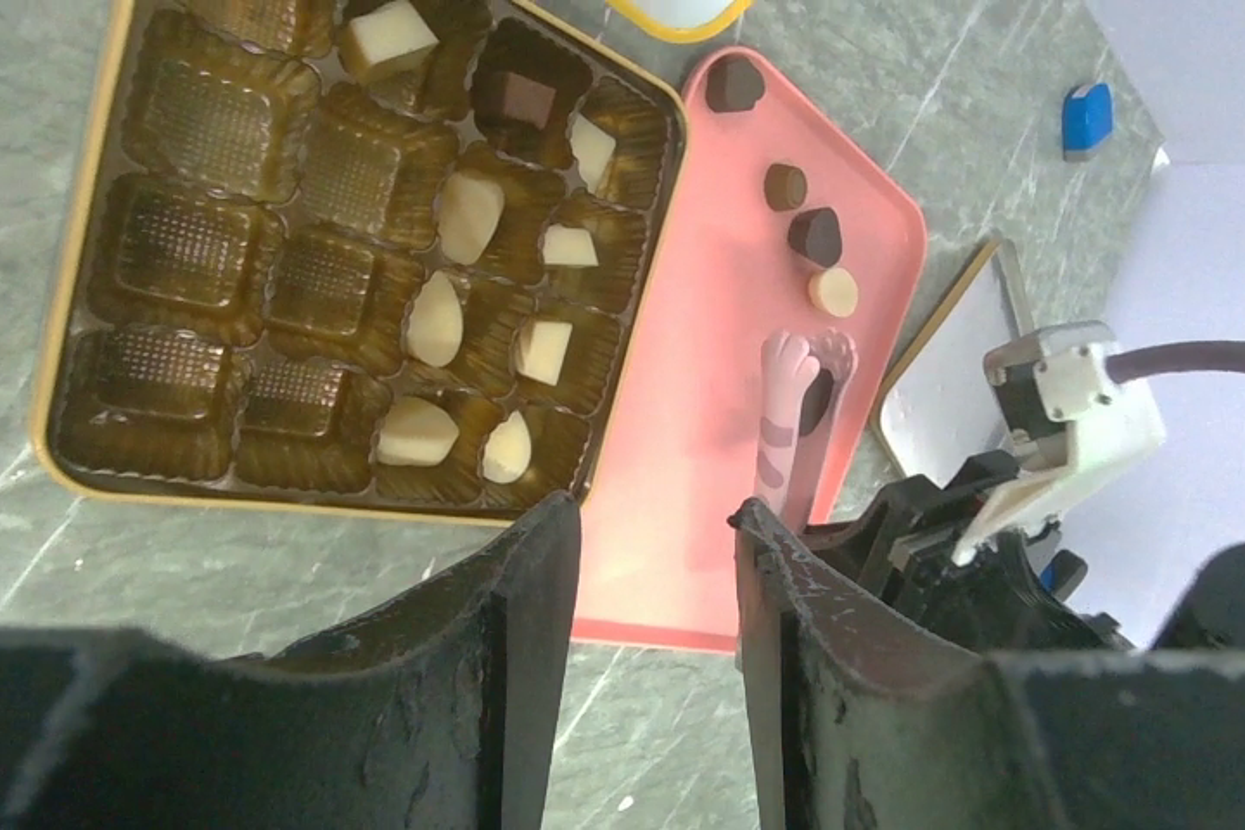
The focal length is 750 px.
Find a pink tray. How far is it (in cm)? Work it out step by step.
Position in the image: (727, 289)
Edge pixels: (692, 646), (819, 111)
Span in pixels = √((819 - 692)² + (646 - 111)²) = 550 px
Actual span ≈ 31.8 cm
Depth = focal length · actual span / span in pixels = 750 · 31.8 / 550 = 43.4 cm
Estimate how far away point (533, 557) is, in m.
0.107
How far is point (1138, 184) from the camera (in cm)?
71.2
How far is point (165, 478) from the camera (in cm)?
21.8
